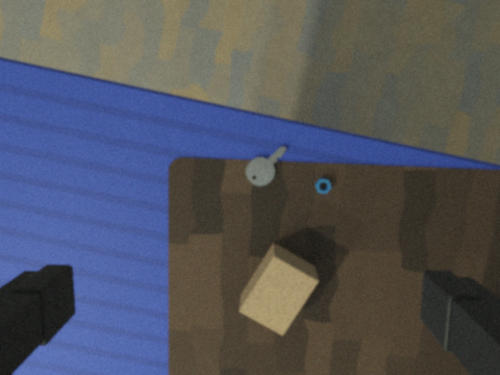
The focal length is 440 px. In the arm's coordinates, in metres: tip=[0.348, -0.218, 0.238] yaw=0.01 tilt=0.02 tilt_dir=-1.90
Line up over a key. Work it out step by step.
Key: at (264, 168)
Spot straight below the gripper: (258, 165)
Offset right in the image ≈ 0.005 m
Offset up in the image ≈ -0.002 m
Image right, in the arm's axes = (cos(yaw), sin(yaw)) = (cos(0.01), sin(0.01)) = (1.000, 0.010)
Image up, in the arm's axes = (-sin(yaw), cos(yaw)) = (-0.010, 1.000)
Move = offset right × image right + offset up × image up = 0.005 × (1.000, 0.010) + (-0.002) × (-0.010, 1.000) = (0.005, -0.002) m
Target = tip + move = (0.348, -0.218) + (0.005, -0.002) = (0.353, -0.220) m
Length of the move = √(0.005² + (-0.002)²) = 0.005 m
Lined up to begin with (within 0.02 m)? 0.005 < 0.02, so yes
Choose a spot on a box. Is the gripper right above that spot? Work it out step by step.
Box: at (278, 289)
Spot straight below the gripper: (258, 165)
Offset right in the image ≈ 0.020 m
Offset up in the image ≈ -0.105 m
Image right, in the arm's axes = (cos(yaw), sin(yaw)) = (cos(0.01), sin(0.01)) = (1.000, 0.010)
Image up, in the arm's axes = (-sin(yaw), cos(yaw)) = (-0.010, 1.000)
Move = offset right × image right + offset up × image up = 0.020 × (1.000, 0.010) + (-0.105) × (-0.010, 1.000) = (0.021, -0.105) m
Target = tip + move = (0.348, -0.218) + (0.021, -0.105) = (0.369, -0.323) m
Length of the move = √(0.021² + (-0.105)²) = 0.107 m
Lined up (within 0.02 m)? 0.107 ≥ 0.02, so no
